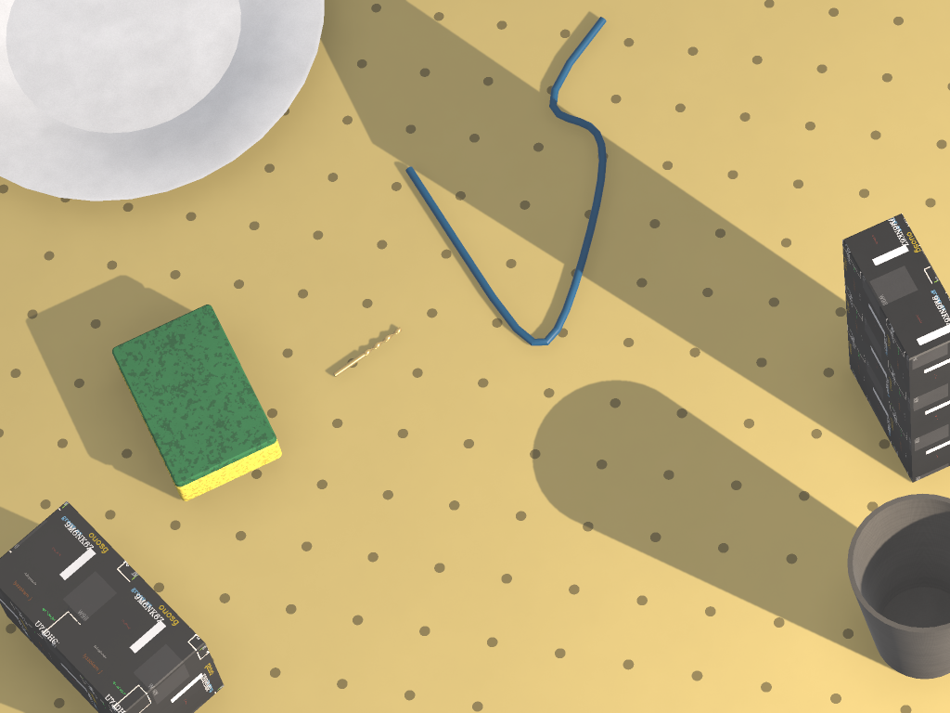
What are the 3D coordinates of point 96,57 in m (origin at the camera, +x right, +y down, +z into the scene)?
(-0.246, -0.194, 2.731)

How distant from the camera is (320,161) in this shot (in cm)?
268.5

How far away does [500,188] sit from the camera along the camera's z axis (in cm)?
266.3

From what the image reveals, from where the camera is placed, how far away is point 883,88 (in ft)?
8.743

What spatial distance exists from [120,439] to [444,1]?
1.191ft

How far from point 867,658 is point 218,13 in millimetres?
613

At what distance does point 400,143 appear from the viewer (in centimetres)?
268.5

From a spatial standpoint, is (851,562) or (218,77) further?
(218,77)

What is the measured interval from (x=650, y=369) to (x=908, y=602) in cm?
22.2

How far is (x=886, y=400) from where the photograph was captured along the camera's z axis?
251.2 centimetres

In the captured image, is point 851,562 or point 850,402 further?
point 850,402

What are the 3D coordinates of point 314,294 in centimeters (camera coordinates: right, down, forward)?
(-10.0, -3.9, 264.5)

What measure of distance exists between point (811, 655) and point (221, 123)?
1.711 ft

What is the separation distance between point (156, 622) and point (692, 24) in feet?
1.769

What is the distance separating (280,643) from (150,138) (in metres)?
0.359

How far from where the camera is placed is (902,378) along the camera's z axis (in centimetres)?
243.4

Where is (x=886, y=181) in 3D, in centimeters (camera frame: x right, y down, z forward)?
(25.7, -10.9, 263.6)

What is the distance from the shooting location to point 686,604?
8.294ft

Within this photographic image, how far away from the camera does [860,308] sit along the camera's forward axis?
2466 mm

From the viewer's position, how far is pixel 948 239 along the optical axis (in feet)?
8.577
